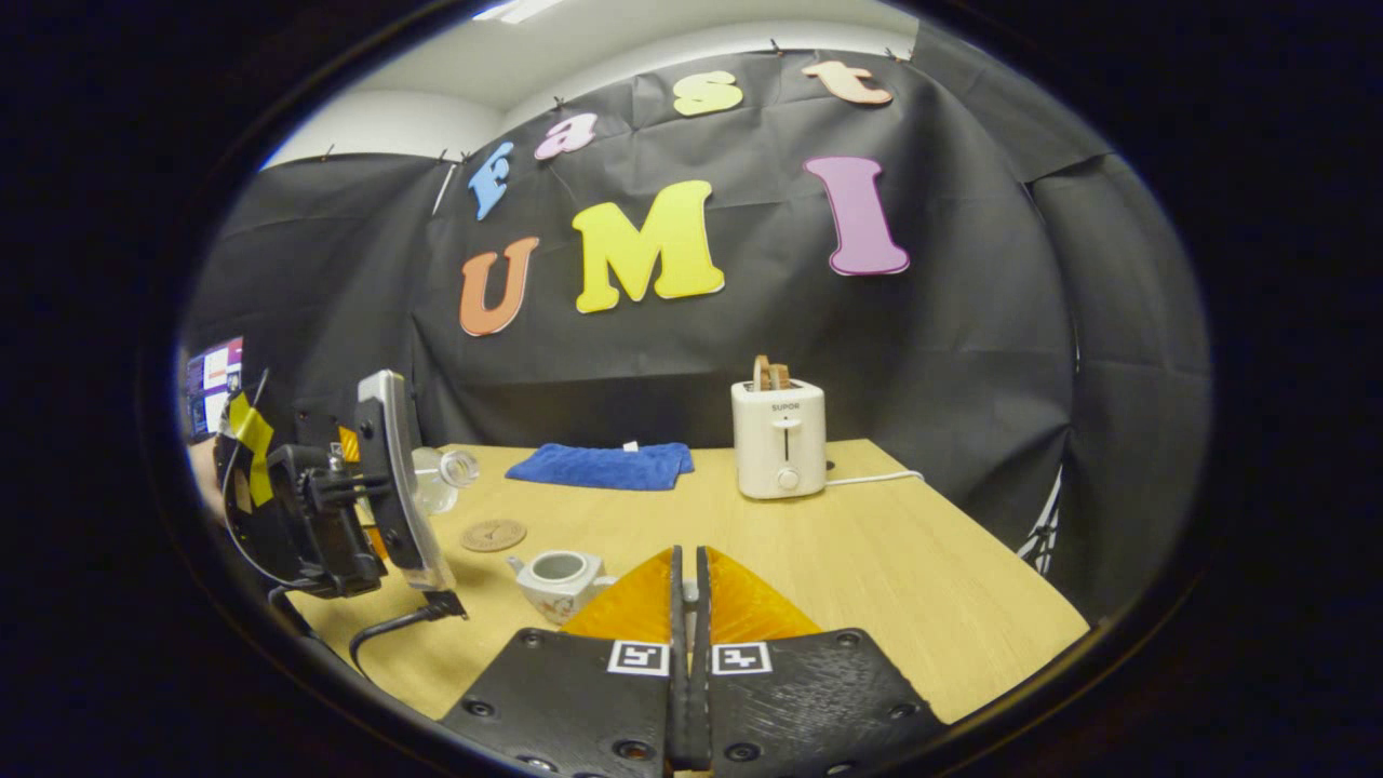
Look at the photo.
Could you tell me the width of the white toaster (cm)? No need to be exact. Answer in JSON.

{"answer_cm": 12}

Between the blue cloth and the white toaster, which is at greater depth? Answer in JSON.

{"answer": "blue cloth"}

